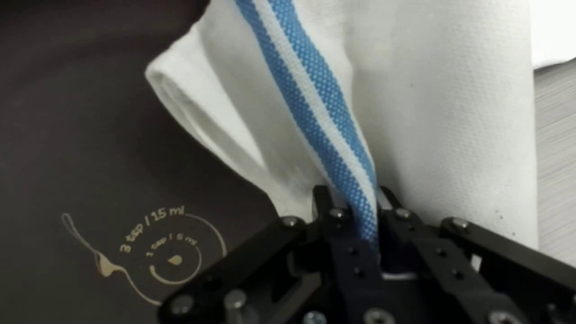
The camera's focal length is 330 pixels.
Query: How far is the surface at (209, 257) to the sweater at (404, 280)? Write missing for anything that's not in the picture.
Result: missing
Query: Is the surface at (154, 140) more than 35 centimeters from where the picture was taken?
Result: nope
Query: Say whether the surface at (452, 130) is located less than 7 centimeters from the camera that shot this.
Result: nope
